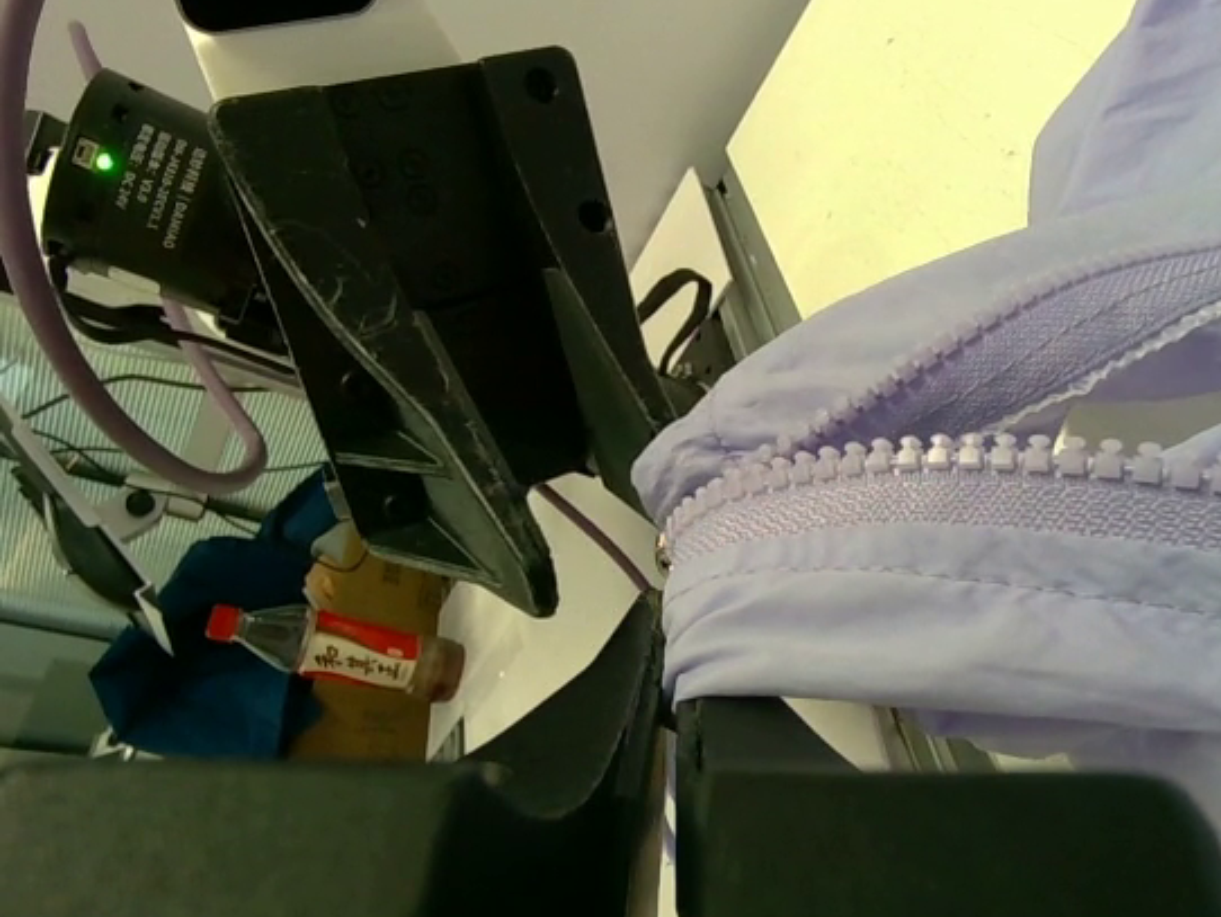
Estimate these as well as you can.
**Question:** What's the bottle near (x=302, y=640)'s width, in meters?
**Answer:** That'd be about 0.059 m.

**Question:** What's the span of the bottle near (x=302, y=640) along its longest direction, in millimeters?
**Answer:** Somewhere around 236 mm.

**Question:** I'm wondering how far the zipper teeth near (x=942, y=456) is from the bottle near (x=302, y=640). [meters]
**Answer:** Close to 0.854 m.

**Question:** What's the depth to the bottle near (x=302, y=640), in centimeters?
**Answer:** 83.2 cm, roughly.

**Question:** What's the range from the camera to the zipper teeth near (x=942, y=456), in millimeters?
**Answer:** It's 100 mm away.

